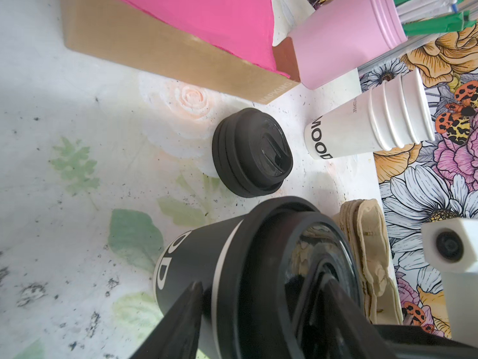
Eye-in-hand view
How far forward of the tool tip is the cup at pixel <382, 121>, along the tool axis? I need it in m. No need to be exact.
0.20 m
How far forward of the tool tip is the black lid at pixel <251, 151>, along the tool axis? I need it in m. No need to be exact.
0.12 m
I'm aiming for the black lid at pixel <251, 151>: left or right from here?
left
teleop check: sideways distance from claw to the cup at pixel <382, 121>? I need it in m. No need to be exact.
right: 0.15 m
